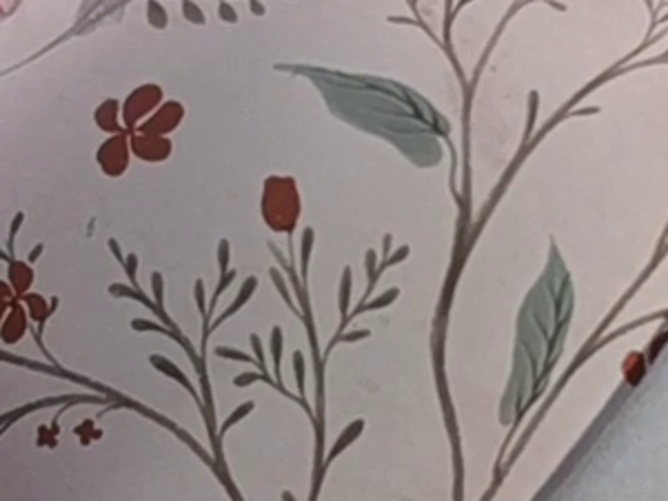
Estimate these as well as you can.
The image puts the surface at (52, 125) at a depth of 126 millimeters.
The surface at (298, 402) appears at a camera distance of 108 millimeters.
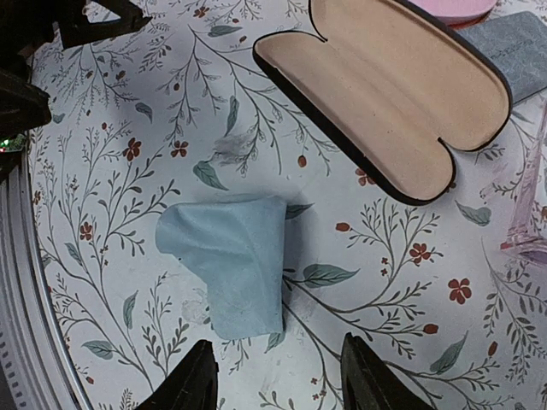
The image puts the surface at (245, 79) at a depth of 213 millimeters.
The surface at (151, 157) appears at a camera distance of 208 millimeters.
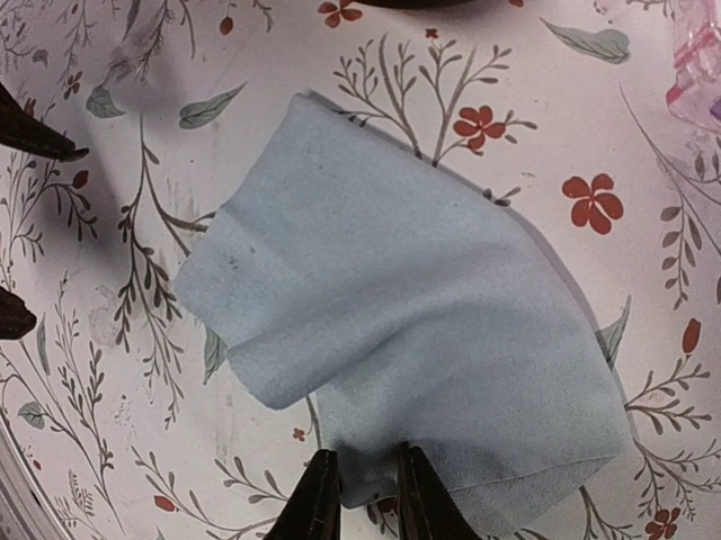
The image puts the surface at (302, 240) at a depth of 102 millimeters.
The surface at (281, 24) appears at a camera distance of 106 millimeters.
